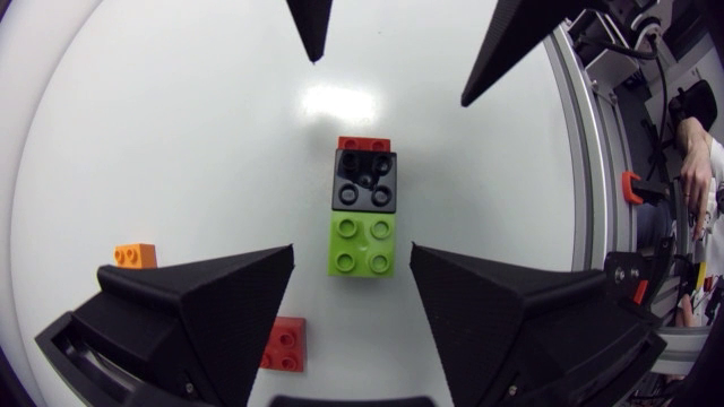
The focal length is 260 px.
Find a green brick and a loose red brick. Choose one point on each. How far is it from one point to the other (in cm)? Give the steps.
Green brick: pixel (362, 244), depth ≈ 11.9 cm
Loose red brick: pixel (283, 344), depth ≈ 12.2 cm
Offset in the image plane ≈ 7.6 cm
Depth offset = 12.2 - 11.9 = 0.3 cm
Total distance = sqrt(offset in the image plane^2 + depth offset^2) = sqrt(7.6^2 + 0.3^2) = 7.6 cm
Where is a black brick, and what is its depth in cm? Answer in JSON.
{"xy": [362, 180], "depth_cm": 12.6}
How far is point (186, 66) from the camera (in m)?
0.188
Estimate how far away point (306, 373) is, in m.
0.135
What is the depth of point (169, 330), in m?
0.037
